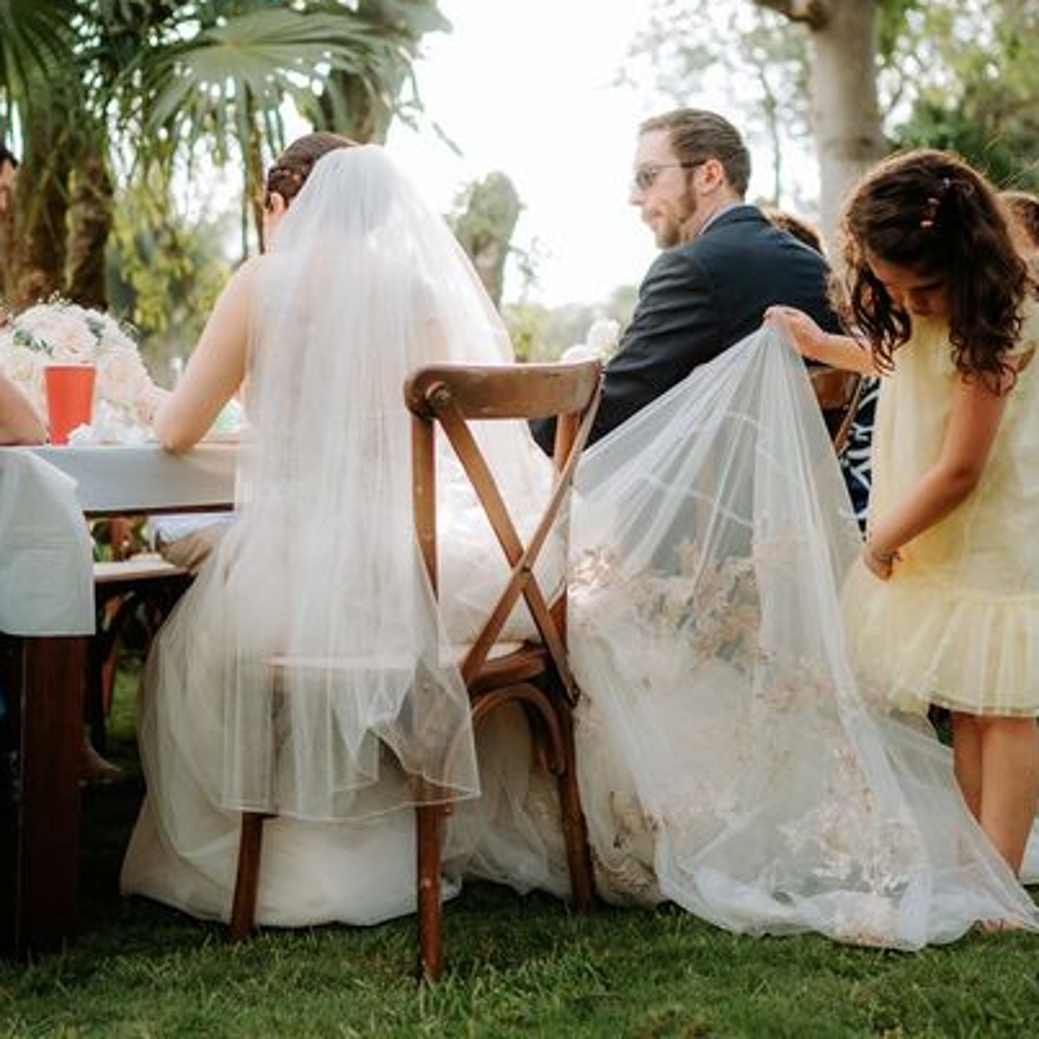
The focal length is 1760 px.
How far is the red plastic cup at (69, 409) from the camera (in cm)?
371.7
